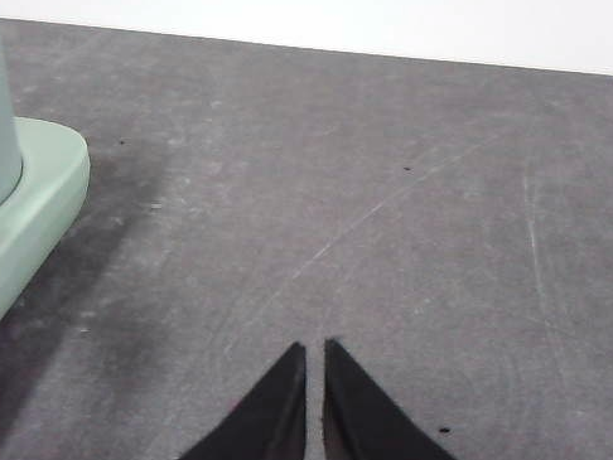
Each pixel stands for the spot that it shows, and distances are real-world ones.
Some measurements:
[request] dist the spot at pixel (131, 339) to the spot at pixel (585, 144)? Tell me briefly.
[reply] Somewhere around 43.4 cm.
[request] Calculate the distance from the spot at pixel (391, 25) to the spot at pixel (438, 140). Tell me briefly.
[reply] 23.6 cm or so.
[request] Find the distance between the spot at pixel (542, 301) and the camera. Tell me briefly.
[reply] It's 32.6 cm away.
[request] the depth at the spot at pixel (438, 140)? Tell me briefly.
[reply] I'd say 49.7 cm.
